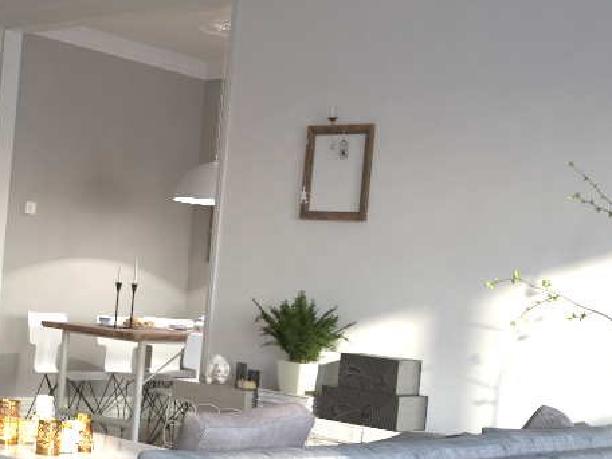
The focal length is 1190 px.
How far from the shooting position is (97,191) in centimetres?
856

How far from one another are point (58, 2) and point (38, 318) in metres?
2.07

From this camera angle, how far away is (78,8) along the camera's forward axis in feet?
23.6

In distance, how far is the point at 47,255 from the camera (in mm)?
8200

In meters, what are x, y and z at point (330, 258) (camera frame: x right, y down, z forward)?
(0.12, 0.14, 5.92)

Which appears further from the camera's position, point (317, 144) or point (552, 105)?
point (317, 144)

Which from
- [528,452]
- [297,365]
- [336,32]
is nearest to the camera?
[528,452]

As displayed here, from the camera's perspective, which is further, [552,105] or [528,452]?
[552,105]

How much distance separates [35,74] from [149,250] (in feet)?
5.52

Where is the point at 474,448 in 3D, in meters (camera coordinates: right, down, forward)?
(0.44, 0.58, 3.20)

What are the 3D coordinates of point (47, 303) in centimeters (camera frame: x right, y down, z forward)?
(-181, 52, 822)

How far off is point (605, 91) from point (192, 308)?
4798mm

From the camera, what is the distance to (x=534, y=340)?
524 cm

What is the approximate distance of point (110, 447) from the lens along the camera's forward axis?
3934 mm

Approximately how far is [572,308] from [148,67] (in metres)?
4.69

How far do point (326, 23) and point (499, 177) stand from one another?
1.28 metres

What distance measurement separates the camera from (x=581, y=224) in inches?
203

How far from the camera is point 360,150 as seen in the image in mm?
5873

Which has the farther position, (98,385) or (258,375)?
(98,385)

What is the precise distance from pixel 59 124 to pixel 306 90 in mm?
2747

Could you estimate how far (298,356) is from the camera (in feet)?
18.7

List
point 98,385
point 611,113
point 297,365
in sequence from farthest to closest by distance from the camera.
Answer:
point 98,385 → point 297,365 → point 611,113

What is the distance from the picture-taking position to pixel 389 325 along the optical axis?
18.6 feet
